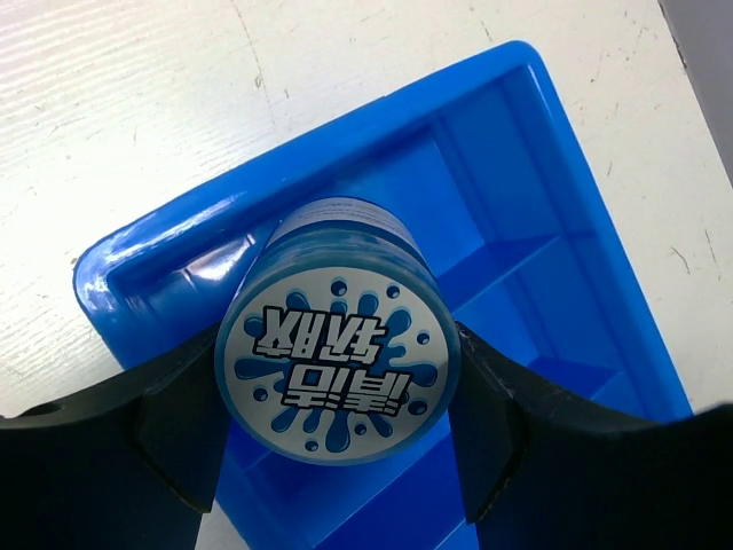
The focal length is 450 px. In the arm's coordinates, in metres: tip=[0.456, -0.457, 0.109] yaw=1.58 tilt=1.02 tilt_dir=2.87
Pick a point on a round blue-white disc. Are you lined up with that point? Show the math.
Round blue-white disc: at (338, 344)
Going straight down, the gripper lands at: (341, 329)
Offset right in the picture ≈ -0.016 m
Offset up in the picture ≈ -0.002 m
Picture right, in the arm's axes = (cos(yaw), sin(yaw)) = (cos(1.58), sin(1.58)) = (-0.009, 1.000)
Picture up, in the arm's axes = (-sin(yaw), cos(yaw)) = (-1.000, -0.009)
Move = offset right × picture right + offset up × picture up = -0.016 × (-0.009, 1.000) + (-0.002) × (-1.000, -0.009) = (0.002, -0.016) m
New position = tip + move = (0.456, -0.457) + (0.002, -0.016) = (0.458, -0.473) m
Length of the move = √(0.002² + (-0.016)²) = 0.016 m
Lined up (within 0.02 m)? 0.016 < 0.02, so yes
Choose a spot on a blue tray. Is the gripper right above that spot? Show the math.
Blue tray: at (172, 235)
Going straight down, the gripper lands at: (341, 329)
Offset right in the picture ≈ -0.053 m
Offset up in the picture ≈ 0.027 m
Picture right, in the arm's axes = (cos(yaw), sin(yaw)) = (cos(1.58), sin(1.58)) = (-0.009, 1.000)
Picture up, in the arm's axes = (-sin(yaw), cos(yaw)) = (-1.000, -0.009)
Move = offset right × picture right + offset up × picture up = -0.053 × (-0.009, 1.000) + 0.027 × (-1.000, -0.009) = (-0.027, -0.053) m
New position = tip + move = (0.456, -0.457) + (-0.027, -0.053) = (0.429, -0.510) m
Length of the move = √((-0.027)² + (-0.053)²) = 0.059 m
Lined up (within 0.02 m)? 0.059 ≥ 0.02, so no
